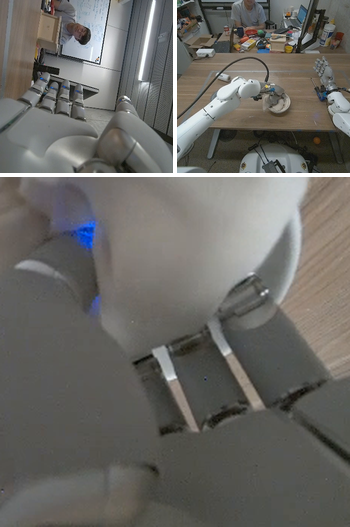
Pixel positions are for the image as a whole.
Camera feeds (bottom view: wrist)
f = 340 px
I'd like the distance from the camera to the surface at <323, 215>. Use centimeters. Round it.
Around 20cm.
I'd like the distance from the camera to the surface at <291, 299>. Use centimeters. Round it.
Around 25cm.
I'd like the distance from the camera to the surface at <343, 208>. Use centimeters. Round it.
Around 20cm.
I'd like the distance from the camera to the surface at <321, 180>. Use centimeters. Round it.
Around 18cm.
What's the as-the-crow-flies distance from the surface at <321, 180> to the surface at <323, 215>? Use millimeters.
21mm
